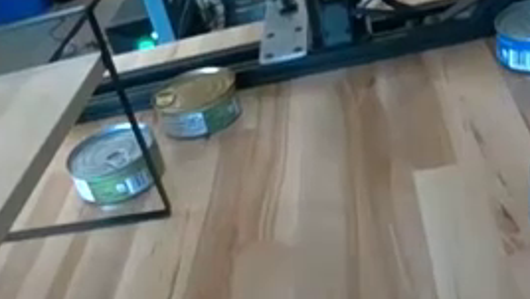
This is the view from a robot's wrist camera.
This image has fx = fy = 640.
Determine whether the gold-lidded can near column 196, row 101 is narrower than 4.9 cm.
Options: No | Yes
No

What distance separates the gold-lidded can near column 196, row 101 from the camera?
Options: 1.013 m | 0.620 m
0.620 m

